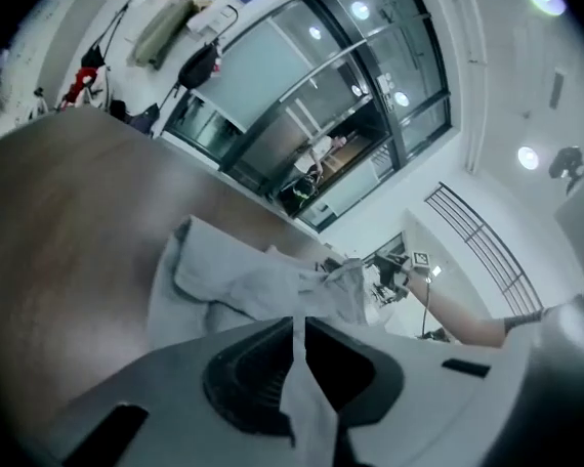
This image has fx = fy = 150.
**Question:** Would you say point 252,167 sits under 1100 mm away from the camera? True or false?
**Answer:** false

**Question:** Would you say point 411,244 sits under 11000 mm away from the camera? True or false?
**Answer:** true

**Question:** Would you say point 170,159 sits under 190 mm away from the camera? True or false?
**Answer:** false

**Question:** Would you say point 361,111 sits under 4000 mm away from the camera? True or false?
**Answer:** true

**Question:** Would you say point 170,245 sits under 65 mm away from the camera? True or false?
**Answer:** false

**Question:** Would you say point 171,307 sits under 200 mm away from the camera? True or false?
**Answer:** true

